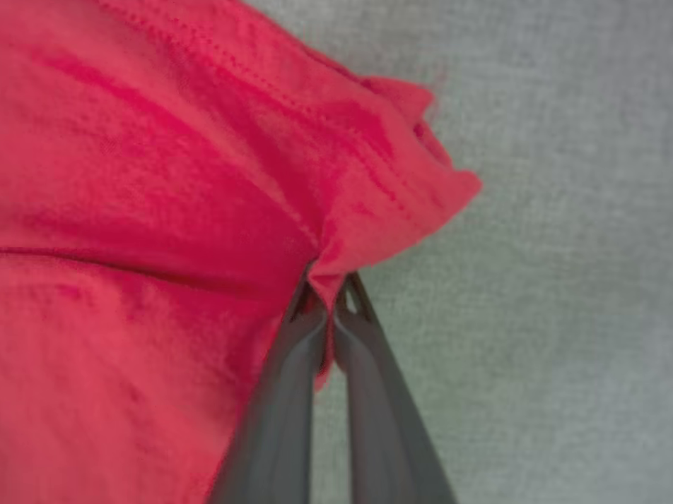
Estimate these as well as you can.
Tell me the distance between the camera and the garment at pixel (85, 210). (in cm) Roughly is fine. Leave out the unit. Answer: 10
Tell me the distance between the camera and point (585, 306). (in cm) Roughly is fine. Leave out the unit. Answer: 13
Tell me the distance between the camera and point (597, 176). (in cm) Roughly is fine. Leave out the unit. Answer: 12
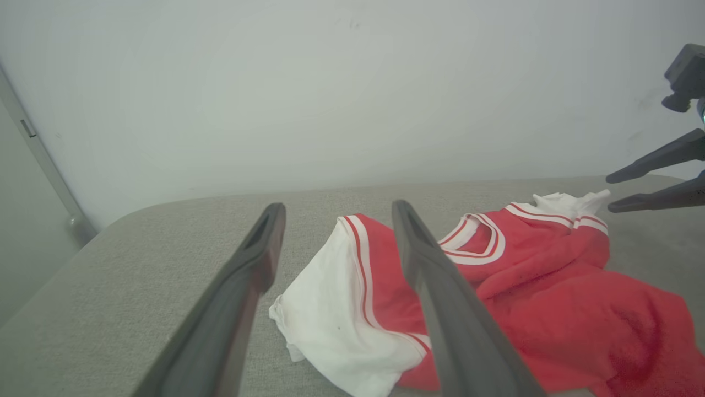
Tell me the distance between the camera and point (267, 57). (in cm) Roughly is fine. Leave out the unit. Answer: 50
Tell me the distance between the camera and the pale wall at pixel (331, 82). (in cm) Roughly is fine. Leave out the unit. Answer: 54
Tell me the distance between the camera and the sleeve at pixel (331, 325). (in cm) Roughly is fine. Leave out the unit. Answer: 20
